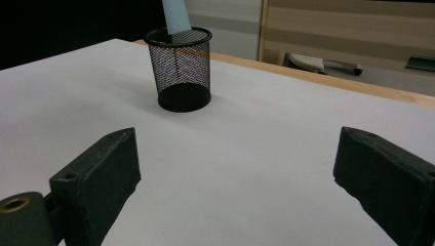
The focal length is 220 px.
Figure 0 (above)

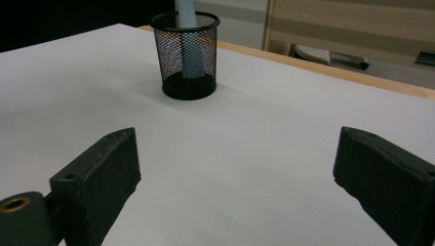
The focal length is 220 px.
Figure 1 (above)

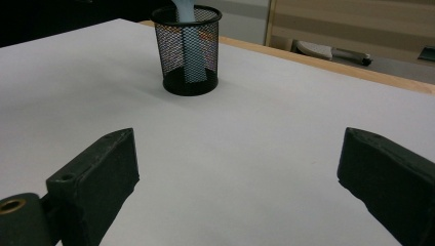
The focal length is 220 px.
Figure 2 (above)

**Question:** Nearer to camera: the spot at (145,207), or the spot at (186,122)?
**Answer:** spot at (145,207)

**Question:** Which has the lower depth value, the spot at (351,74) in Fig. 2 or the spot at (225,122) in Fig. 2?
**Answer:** spot at (225,122) in Fig. 2

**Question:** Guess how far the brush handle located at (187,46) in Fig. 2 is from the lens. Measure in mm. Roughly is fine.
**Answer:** 268

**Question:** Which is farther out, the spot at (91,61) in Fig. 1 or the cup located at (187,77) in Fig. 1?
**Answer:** spot at (91,61) in Fig. 1

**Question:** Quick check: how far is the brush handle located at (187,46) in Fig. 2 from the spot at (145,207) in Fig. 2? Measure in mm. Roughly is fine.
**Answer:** 185

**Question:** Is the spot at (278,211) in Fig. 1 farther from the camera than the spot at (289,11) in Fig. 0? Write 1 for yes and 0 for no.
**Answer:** 0

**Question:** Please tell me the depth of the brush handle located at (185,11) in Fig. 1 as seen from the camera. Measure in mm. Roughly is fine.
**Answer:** 298

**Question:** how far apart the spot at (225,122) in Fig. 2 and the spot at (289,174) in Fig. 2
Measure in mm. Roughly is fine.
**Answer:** 94

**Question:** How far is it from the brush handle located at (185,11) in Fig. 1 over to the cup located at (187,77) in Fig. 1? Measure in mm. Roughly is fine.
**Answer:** 91

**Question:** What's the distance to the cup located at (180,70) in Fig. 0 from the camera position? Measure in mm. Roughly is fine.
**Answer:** 286

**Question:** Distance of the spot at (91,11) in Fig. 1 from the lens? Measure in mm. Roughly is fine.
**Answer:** 862

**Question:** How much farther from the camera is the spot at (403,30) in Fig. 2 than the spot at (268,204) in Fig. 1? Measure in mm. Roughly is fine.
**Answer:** 897

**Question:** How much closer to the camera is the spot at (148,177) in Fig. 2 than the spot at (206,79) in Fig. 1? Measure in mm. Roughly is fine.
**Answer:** 106

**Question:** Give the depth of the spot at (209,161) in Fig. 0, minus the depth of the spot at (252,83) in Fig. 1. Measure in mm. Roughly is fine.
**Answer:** -115

